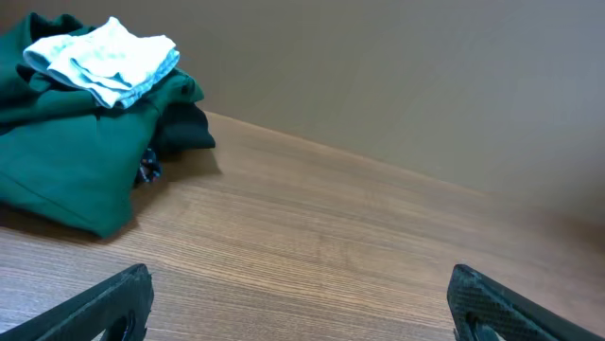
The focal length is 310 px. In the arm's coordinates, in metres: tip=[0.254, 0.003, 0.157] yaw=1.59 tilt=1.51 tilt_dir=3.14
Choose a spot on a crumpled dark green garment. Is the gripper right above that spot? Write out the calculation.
Crumpled dark green garment: pixel (65, 155)
Where the gripper would land: below the picture
Gap right in the picture ≈ -0.191 m
Gap up in the picture ≈ 0.182 m
Picture right, in the arm's axes = (cos(yaw), sin(yaw)) = (cos(1.59), sin(1.59)) = (-0.019, 1.000)
Picture up, in the arm's axes = (-sin(yaw), cos(yaw)) = (-1.000, -0.019)
Move = gap right · picture right + gap up · picture up = -0.191 · (-0.019, 1.000) + 0.182 · (-1.000, -0.019) = (-0.178, -0.194) m
Goal = tip + move = (0.254, 0.003) + (-0.178, -0.194) = (0.076, -0.191) m
Length of the move = √((-0.178)² + (-0.194)²) = 0.263 m
Lined up (within 0.02 m)? 0.263 ≥ 0.02, so no
